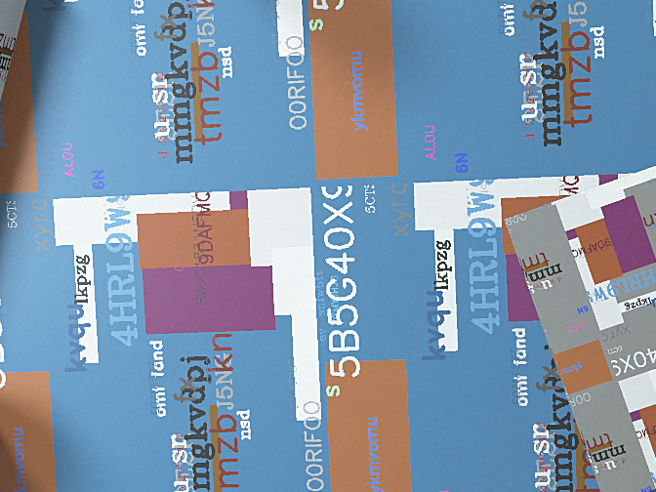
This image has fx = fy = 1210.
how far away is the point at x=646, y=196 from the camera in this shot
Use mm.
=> 683 millimetres
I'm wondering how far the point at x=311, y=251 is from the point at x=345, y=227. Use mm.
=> 24 millimetres
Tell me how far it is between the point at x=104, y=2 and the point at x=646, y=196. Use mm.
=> 339 millimetres
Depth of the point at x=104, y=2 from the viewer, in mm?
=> 729 millimetres
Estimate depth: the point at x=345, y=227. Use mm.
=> 726 millimetres
